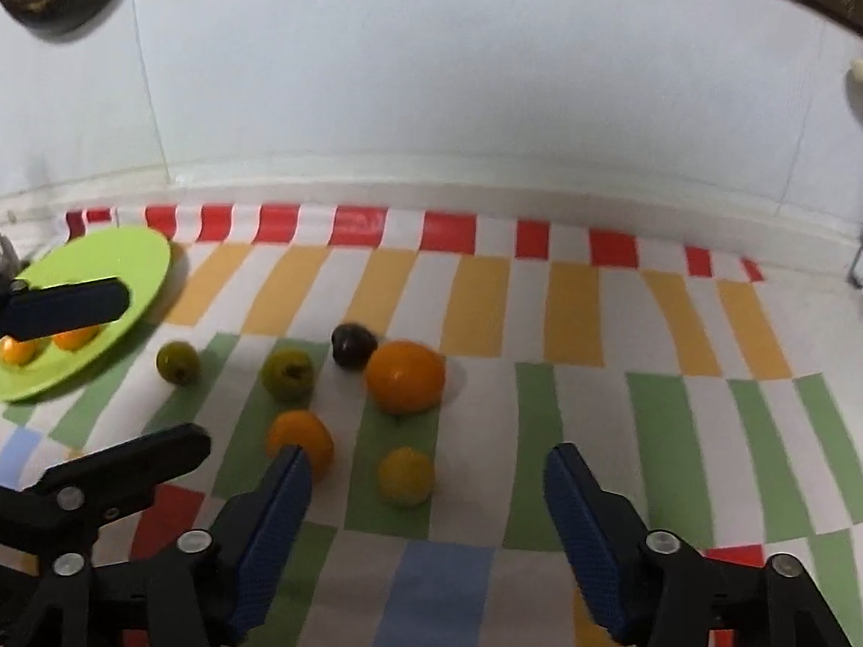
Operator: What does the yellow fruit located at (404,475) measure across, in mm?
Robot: 25 mm
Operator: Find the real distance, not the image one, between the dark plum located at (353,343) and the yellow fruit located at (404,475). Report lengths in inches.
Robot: 3.4 in
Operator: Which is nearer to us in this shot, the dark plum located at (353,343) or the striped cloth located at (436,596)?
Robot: the striped cloth
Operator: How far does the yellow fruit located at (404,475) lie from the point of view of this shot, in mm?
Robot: 186 mm
